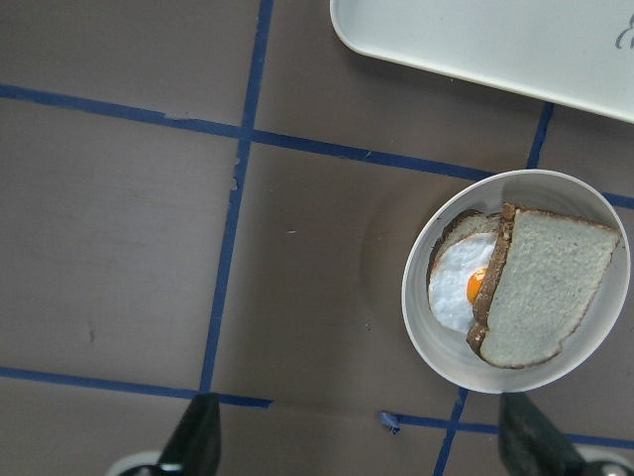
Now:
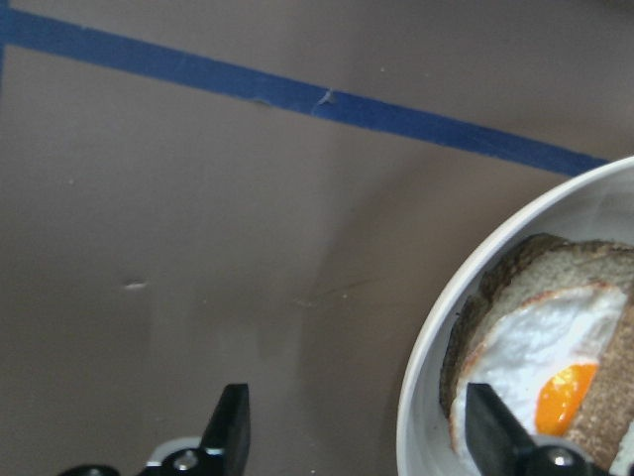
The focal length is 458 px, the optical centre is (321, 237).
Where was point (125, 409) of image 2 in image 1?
[285, 286]
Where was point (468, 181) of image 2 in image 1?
[433, 186]
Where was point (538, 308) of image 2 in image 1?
[465, 242]
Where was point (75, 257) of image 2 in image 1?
[270, 220]
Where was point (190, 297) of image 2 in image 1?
[313, 238]
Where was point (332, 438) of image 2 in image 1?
[375, 308]
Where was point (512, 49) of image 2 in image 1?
[450, 128]
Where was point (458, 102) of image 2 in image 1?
[426, 152]
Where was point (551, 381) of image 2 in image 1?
[473, 275]
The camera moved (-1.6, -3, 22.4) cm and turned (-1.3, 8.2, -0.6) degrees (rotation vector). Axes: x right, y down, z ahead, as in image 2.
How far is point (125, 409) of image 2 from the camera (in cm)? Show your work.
Same point in image 1: (285, 286)
Lens distortion: small
With the camera's turn undone = (285, 286) rotated by (1.3, -8.2, 0.6) degrees = (218, 276)
Shift in y = 276 - 409 = -133 px
Pixels from centre = 276 - 237 = 39 px
Depth = (focal length * move down - pixels from centre * move ahead) / shift = (458 * (-3) - 39 * 22.4) / (-133) = (-1374 - 873.6) / (-133) = -2247.6 / (-133) = 16.9 cm
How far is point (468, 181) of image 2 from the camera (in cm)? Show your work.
Same point in image 1: (433, 186)
Lens distortion: small
With the camera's turn undone = (433, 186) rotated by (1.3, -8.2, 0.6) degrees = (366, 178)
Shift in x = 366 - 468 = -102 px
Pixels from centre = 366 - 321 = 45 px
Depth = (focal length * move right - pixels from centre * move ahead) / shift = (458 * (-1.6) - 45 * 22.4) / (-102) = (-732.8 - 1008) / (-102) = -1740.8 / (-102) = 17.1 cm
